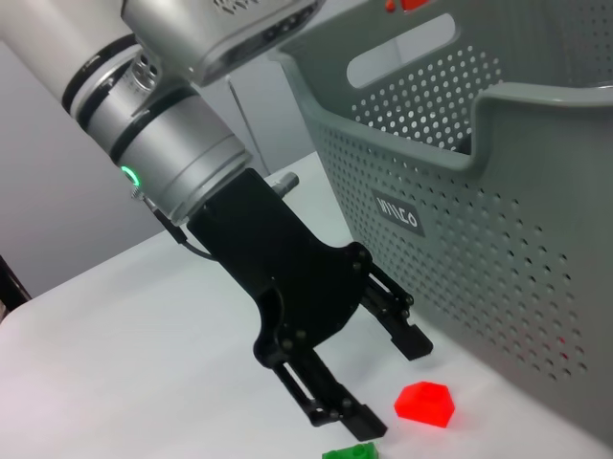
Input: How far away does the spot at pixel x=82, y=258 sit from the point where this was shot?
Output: 846 mm
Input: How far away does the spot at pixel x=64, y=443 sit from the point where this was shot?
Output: 446 mm
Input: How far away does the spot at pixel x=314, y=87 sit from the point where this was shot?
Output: 471 mm
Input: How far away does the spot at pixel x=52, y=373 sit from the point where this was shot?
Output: 540 mm
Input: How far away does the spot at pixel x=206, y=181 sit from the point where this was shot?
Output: 287 mm
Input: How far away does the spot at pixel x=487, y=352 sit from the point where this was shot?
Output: 340 mm
